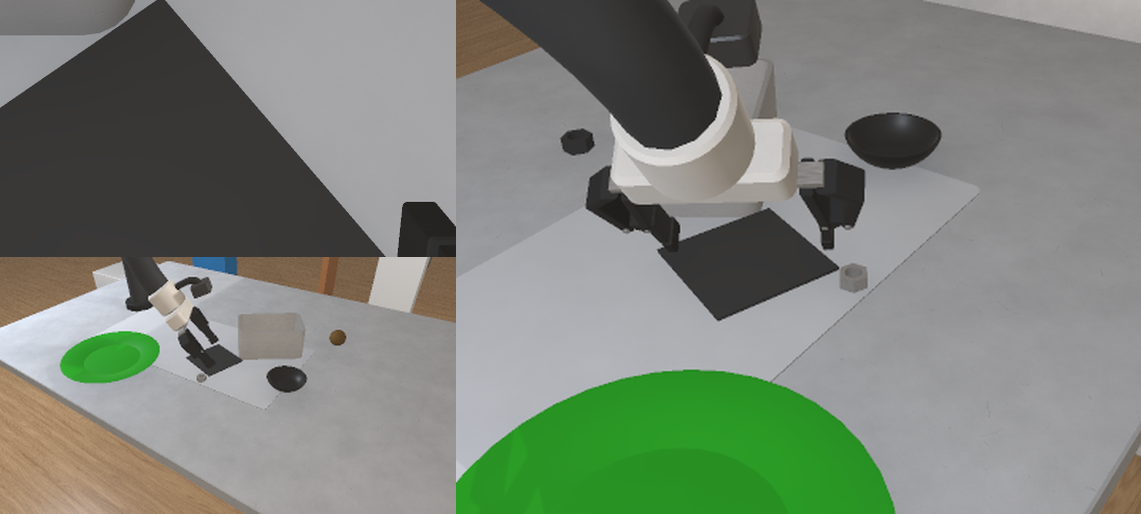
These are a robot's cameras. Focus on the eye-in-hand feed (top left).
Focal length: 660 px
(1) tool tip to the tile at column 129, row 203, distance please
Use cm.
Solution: 2.2 cm.
